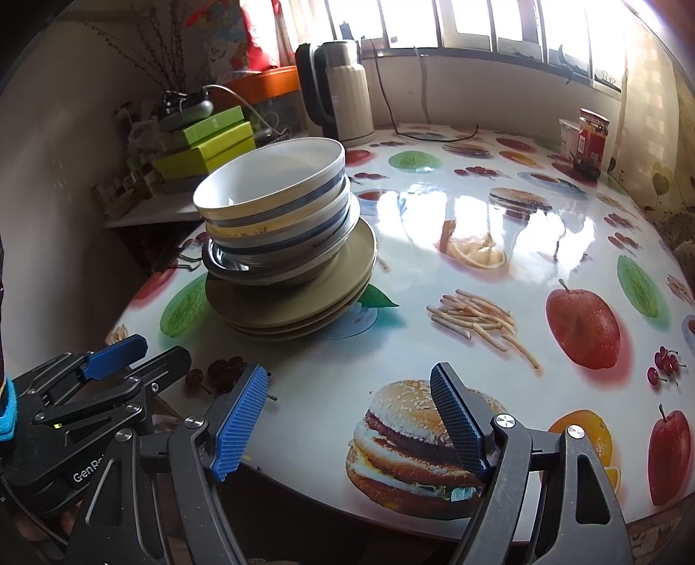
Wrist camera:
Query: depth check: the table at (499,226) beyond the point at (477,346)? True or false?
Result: True
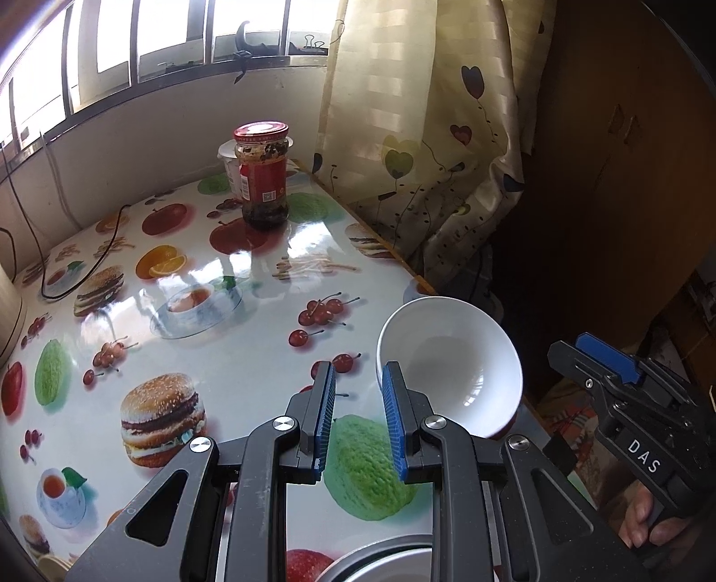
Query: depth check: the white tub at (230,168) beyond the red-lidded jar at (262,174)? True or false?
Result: True
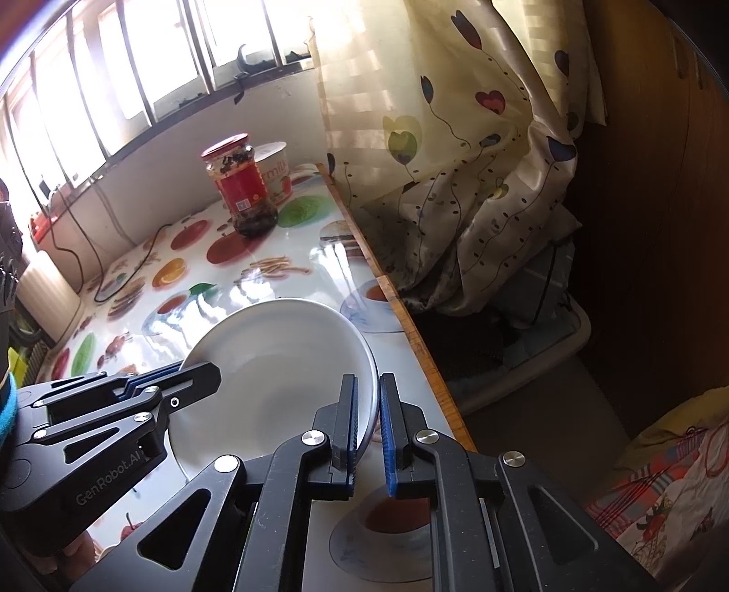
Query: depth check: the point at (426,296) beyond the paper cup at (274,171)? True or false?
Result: True
